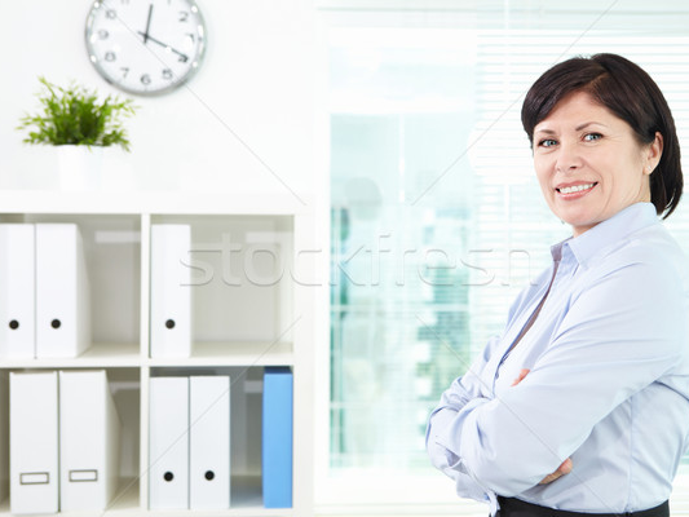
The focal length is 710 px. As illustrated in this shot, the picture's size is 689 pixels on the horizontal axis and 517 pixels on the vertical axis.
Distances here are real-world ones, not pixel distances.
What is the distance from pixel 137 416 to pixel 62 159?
74 centimetres

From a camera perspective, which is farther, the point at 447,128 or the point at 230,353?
the point at 447,128

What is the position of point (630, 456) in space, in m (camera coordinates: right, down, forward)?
(0.41, 0.29, 1.02)

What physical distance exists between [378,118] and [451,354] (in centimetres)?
77

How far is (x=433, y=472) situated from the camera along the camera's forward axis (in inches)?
87.1

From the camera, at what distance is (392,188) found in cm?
218

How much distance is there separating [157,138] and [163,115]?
0.07m

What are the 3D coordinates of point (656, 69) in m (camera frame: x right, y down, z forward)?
(0.97, -0.59, 2.20)

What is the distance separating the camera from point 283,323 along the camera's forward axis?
6.86 ft

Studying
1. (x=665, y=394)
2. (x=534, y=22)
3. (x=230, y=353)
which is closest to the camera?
(x=665, y=394)

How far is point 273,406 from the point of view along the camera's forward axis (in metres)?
1.74

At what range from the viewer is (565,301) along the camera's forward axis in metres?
1.09

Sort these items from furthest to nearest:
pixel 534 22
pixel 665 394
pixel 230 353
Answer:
pixel 534 22 > pixel 230 353 > pixel 665 394

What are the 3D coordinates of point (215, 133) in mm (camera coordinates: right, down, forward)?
(-376, -363, 2072)

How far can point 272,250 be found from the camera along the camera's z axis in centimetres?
207

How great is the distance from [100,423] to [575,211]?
4.04ft

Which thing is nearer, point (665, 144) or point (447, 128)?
point (665, 144)

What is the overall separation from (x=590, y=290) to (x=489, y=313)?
1.17 m

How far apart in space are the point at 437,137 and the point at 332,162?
331 millimetres

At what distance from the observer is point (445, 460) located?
46.7 inches

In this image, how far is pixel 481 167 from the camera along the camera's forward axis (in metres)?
2.18

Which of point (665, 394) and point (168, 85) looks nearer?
point (665, 394)

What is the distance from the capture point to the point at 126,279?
2063 mm
